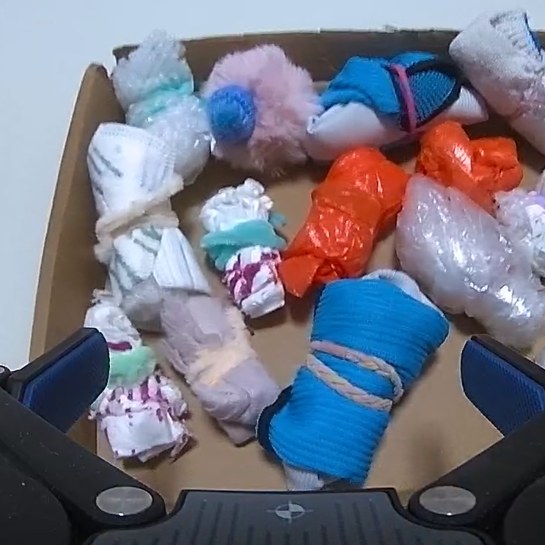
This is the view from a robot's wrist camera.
Please compute the straight-line distance between the shallow cardboard box at [435, 429] and the pink pompom at [263, 108]. In inches, please. Just the number. Answer: 6.6
ok so the pink pompom and the shallow cardboard box, which one is further away from the camera in this shot Answer: pink pompom
Could you tell me the width of the pink pompom (inches)? Just the number. Answer: 2.2
